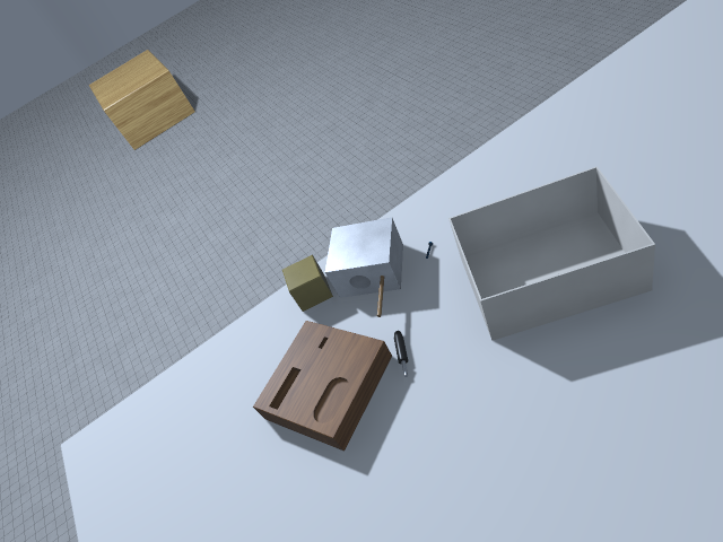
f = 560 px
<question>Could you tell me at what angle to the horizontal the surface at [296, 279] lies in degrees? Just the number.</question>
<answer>1</answer>
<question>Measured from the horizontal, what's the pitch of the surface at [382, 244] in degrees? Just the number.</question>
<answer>0</answer>
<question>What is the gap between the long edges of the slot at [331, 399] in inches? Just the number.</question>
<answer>1.0</answer>
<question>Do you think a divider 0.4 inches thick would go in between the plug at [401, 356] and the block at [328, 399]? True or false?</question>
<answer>false</answer>
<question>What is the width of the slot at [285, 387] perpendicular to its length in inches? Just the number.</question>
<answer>0.4</answer>
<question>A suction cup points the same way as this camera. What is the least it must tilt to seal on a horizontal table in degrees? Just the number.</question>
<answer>45</answer>
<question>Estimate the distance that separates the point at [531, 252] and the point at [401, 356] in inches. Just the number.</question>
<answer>7.2</answer>
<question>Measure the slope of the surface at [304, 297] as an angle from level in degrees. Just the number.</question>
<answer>90</answer>
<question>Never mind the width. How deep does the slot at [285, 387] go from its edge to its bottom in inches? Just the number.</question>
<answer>0.3</answer>
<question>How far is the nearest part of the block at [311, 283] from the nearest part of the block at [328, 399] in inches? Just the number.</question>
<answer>1.6</answer>
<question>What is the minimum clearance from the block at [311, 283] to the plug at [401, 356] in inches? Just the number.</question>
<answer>4.1</answer>
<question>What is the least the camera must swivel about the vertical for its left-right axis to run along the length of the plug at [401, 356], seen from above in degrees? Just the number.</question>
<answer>83</answer>
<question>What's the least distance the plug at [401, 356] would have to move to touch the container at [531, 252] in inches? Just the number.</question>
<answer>3.3</answer>
